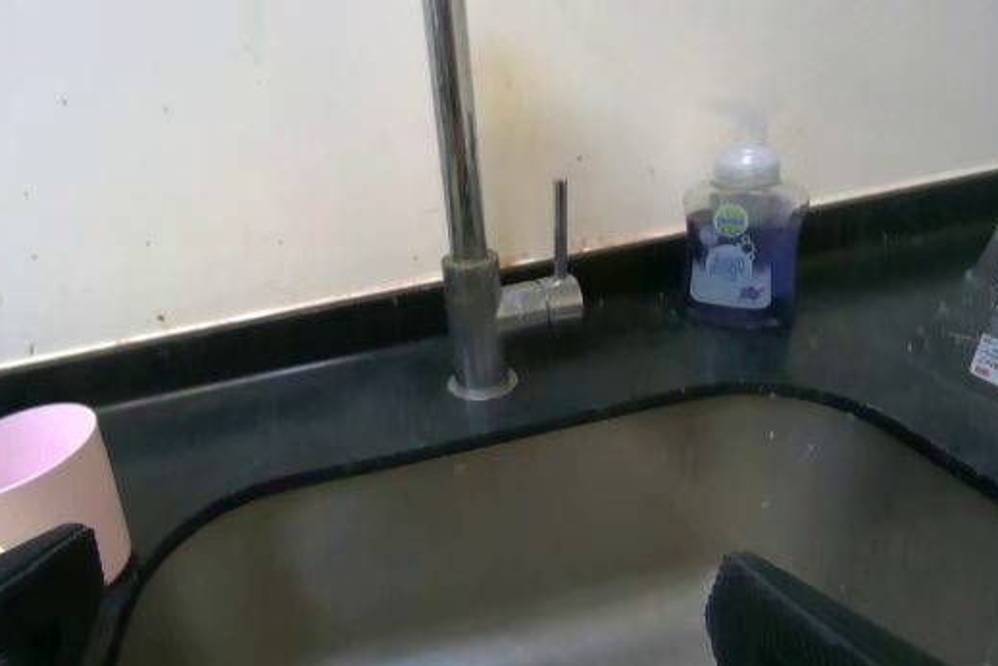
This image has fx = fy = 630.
In the direction the fingers point, how far is the tap at (x=454, y=193) ahead of the jaws? Use mm. Number only.
227
In the direction the fingers point, how far is the blue soap bottle at (x=739, y=235) ahead of the jaws? Use mm. Number only.
253
Is the tap at (x=454, y=193) left or right of the gripper, and by how much? Use mm. Number only. Positive means left.
-7
